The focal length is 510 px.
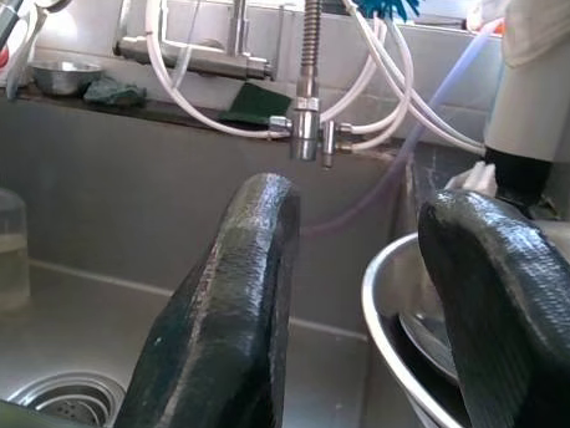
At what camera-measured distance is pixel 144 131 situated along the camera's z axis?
1.853 feet

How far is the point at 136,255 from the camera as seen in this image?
0.625 m

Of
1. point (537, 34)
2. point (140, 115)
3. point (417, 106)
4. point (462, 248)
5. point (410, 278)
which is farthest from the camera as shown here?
point (140, 115)

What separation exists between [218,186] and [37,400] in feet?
0.892

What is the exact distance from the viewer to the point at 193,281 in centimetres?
6.7

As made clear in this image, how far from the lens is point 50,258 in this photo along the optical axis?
0.655m

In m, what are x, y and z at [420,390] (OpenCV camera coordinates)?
(0.035, 0.046, 0.131)

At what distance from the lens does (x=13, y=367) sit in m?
0.504

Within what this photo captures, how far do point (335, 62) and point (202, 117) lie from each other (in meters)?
0.161

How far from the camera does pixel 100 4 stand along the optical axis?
0.593 metres

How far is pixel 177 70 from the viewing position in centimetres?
51.2

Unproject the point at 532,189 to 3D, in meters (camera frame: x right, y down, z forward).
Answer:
(0.202, -0.020, 0.400)

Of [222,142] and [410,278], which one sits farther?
[222,142]

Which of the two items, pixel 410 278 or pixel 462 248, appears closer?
pixel 462 248

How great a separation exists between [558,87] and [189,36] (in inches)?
15.63

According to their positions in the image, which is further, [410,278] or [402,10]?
[402,10]

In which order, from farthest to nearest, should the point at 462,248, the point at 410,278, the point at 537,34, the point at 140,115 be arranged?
1. the point at 140,115
2. the point at 537,34
3. the point at 410,278
4. the point at 462,248

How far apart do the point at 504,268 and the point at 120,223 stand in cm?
59.4

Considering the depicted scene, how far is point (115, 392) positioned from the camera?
0.484 metres

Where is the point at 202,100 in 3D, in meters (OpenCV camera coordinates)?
(-0.097, -0.134, 0.581)

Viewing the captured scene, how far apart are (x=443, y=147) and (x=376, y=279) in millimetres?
366

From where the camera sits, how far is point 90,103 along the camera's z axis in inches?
22.73

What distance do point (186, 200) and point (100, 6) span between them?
26.0cm
